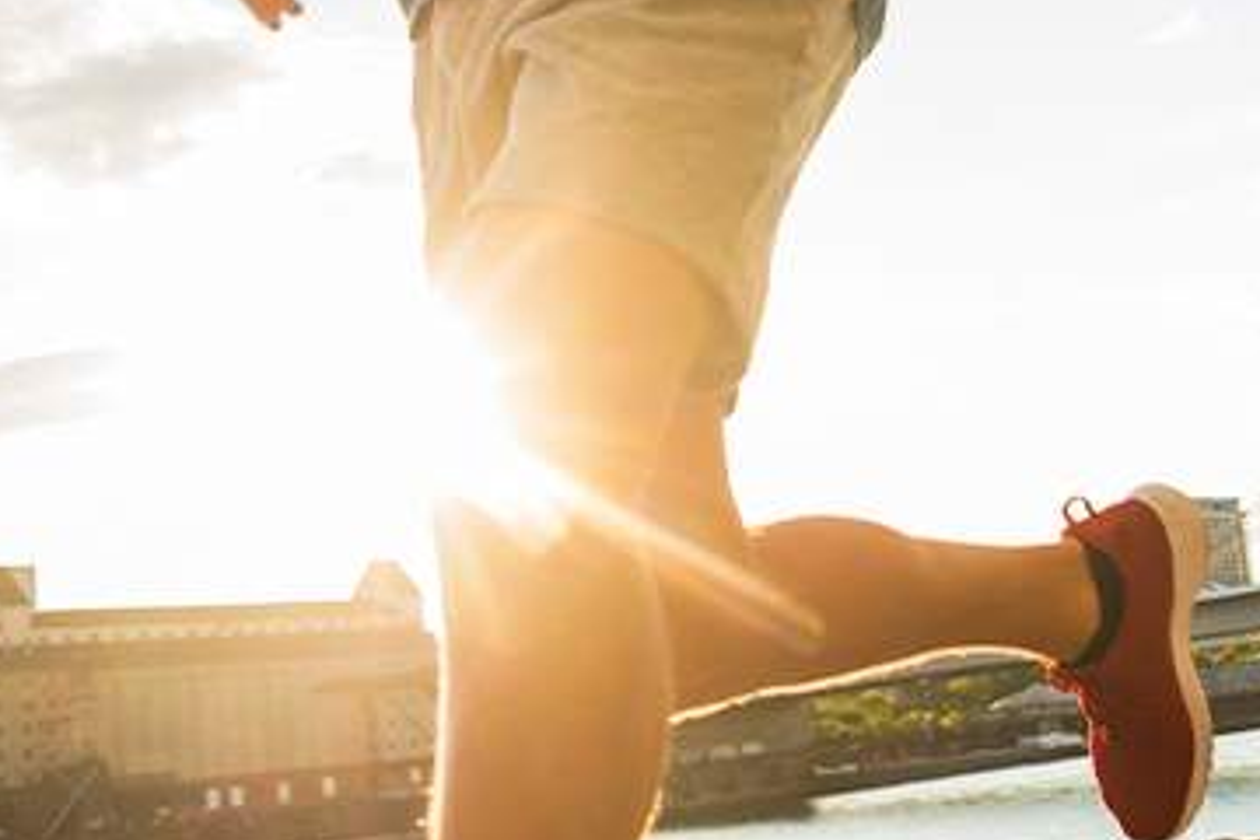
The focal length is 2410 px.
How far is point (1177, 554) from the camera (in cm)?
185.8
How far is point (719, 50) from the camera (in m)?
1.339
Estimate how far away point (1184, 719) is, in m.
1.828
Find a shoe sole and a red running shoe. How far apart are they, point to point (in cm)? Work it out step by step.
Shoe sole: at (1181, 610), depth ~ 187.4 cm
Red running shoe: at (1146, 666), depth ~ 182.6 cm
Difference in the image plane ~ 5.4 cm
Depth difference = 187.4 - 182.6 = 4.8 cm
Total distance = sqrt(difference in the image plane**2 + depth difference**2) = sqrt(5.4**2 + 4.8**2) = 7.2 cm
